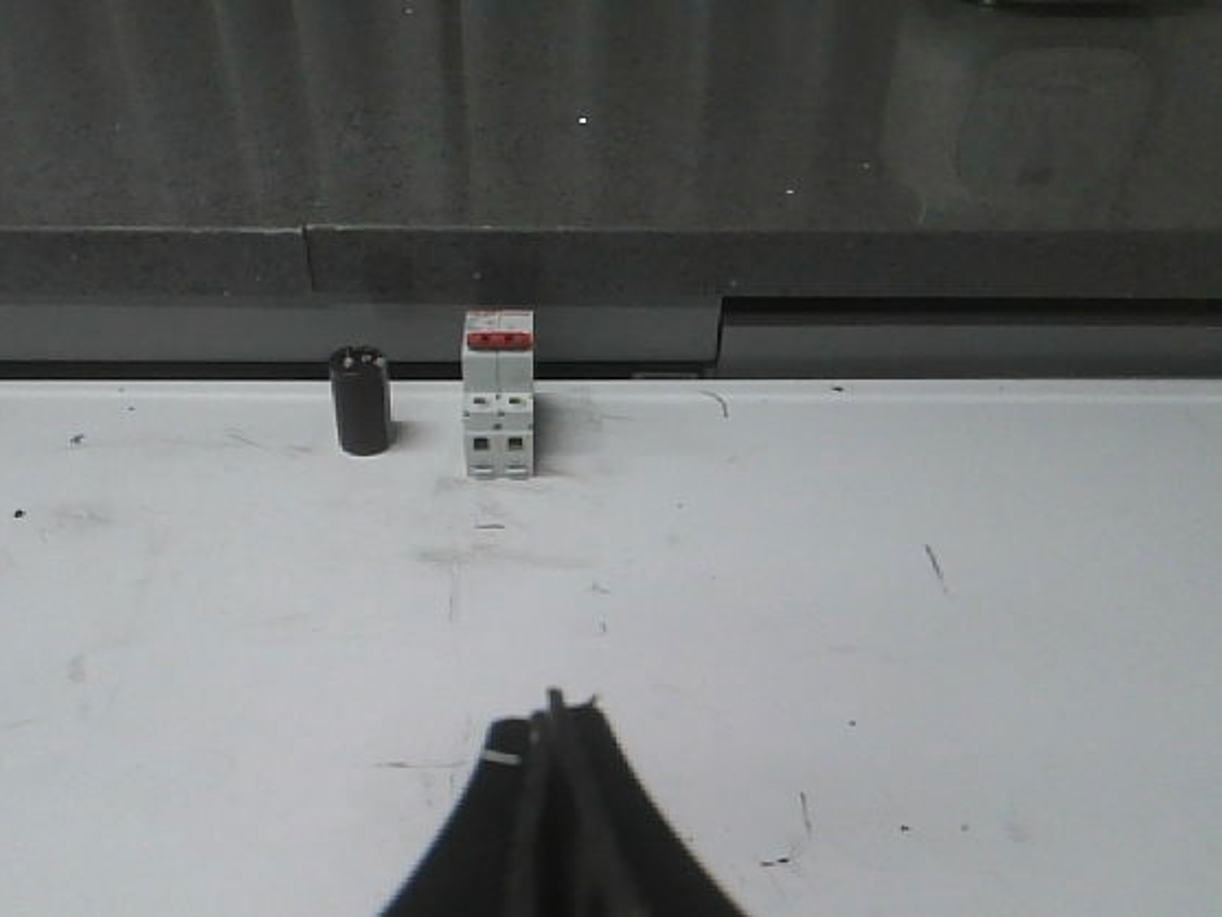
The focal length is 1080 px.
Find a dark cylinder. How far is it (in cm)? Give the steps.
Pixel: (356, 367)
Edge pixels: (356, 346), (365, 456)
Size in pixels = √((365 − 356)² + (456 − 346)²) = 110 px
Real size ≈ 5.8 cm
Distance from the camera = focal length × real size / size in pixels = 1080 × 5.8 / 110 = 56.9 cm
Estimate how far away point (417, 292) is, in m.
0.591
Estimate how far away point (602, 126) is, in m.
0.688
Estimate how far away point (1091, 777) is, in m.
0.407
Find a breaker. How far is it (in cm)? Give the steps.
Pixel: (499, 338)
Edge pixels: (498, 310), (498, 477)
Size in pixels = 477 − 310 = 167 px
Real size ≈ 8.4 cm
Distance from the camera = focal length × real size / size in pixels = 1080 × 8.4 / 167 = 54.3 cm
